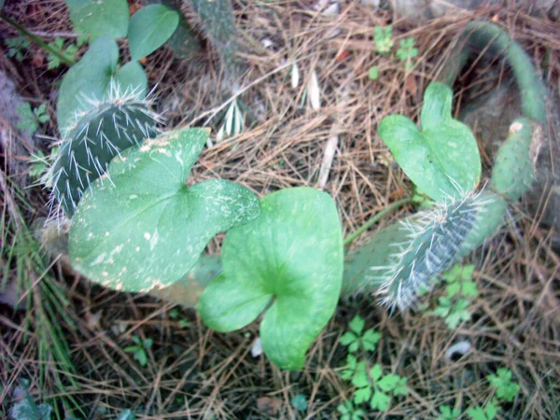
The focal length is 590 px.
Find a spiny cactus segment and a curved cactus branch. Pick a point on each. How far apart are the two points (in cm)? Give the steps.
Spiny cactus segment: pixel (97, 144), depth ≈ 42.4 cm
Curved cactus branch: pixel (512, 58), depth ≈ 55.4 cm
Difference across the image ≈ 36.0 cm
Depth difference = 55.4 − 42.4 = 13.0 cm
Distance = √(difference across the image² + depth difference²) = √(36.0² + 13.0²) = 38.3 cm
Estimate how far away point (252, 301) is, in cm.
47.5
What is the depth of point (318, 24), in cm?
63.2
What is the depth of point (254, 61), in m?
0.62
